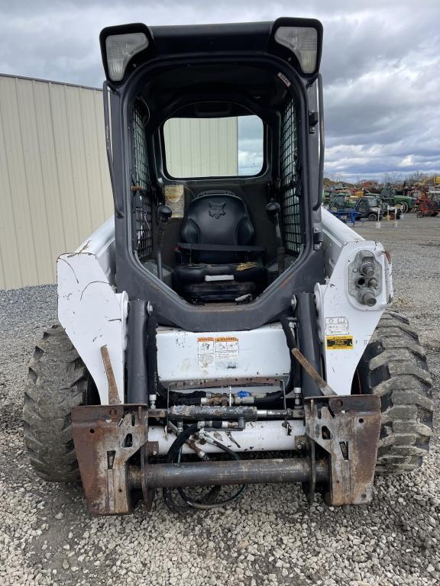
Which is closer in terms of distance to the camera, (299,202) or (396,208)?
(299,202)

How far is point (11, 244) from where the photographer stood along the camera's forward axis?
8.36 metres

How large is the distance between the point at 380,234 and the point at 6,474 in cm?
1991

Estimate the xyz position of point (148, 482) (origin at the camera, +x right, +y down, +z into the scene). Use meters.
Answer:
(-0.33, 0.87, 2.15)

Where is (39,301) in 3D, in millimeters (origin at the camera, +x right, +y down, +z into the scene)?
(-3073, 136, 7934)

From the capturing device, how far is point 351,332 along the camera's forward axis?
2.43 metres

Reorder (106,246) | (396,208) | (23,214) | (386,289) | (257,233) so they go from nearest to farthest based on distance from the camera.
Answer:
(386,289) < (106,246) < (257,233) < (23,214) < (396,208)

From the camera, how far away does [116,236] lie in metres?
2.71

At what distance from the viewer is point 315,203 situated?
2.72 m

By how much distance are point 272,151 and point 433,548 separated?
122 inches

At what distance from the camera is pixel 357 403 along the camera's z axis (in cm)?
215

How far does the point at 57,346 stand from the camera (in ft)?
8.60

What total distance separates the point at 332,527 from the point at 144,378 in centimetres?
123

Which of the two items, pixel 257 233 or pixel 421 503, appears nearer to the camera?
pixel 421 503

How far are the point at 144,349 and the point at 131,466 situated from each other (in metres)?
0.59

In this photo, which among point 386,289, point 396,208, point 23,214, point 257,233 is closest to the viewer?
point 386,289

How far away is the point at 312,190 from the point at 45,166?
707cm

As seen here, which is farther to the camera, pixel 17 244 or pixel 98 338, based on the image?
pixel 17 244

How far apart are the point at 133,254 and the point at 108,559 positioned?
1.59 meters

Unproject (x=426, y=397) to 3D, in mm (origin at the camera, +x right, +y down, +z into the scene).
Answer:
(1081, 550, 2441)

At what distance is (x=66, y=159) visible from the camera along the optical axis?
28.7ft

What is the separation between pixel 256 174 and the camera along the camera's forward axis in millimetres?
4180

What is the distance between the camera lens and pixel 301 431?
7.66 feet
